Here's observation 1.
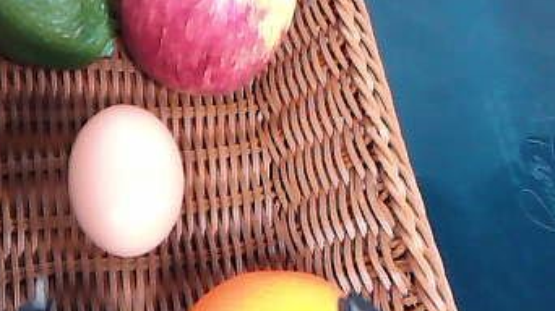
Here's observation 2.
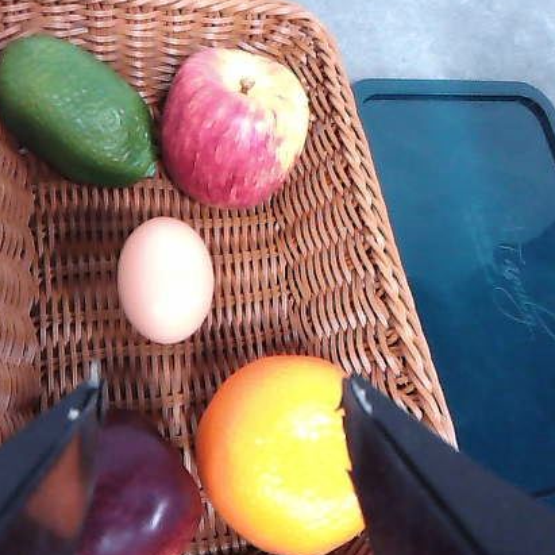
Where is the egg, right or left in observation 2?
left
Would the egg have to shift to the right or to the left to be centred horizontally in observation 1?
right
